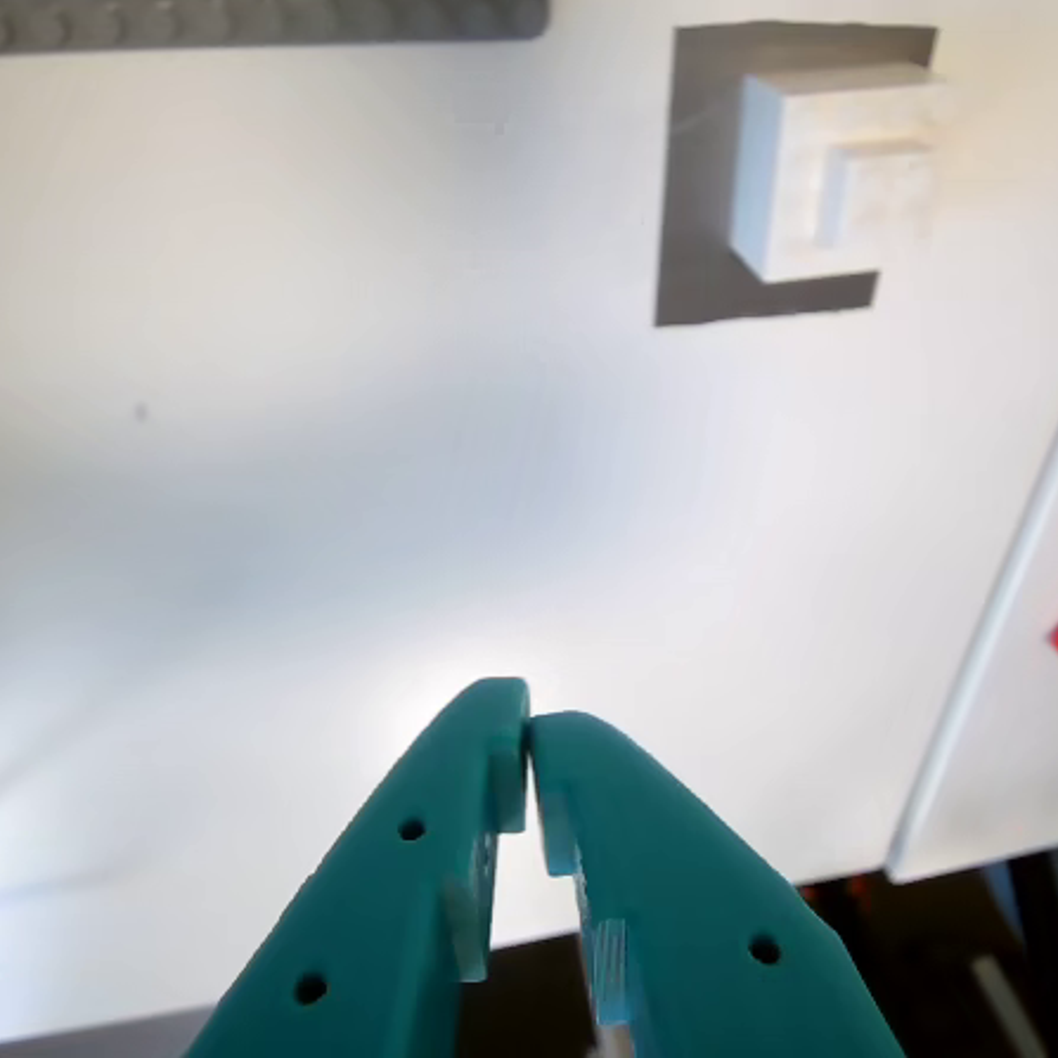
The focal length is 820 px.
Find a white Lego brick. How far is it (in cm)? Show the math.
Location: (834, 147)
Edge pixels: (737, 172), (931, 172)
Size in pixels = 931 - 737 = 194 px
True size ≈ 3.3 cm
Depth = focal length · true size / size in pixels = 820 · 3.3 / 194 = 13.9 cm
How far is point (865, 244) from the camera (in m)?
0.139
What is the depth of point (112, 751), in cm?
20.4
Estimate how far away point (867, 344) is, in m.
0.180
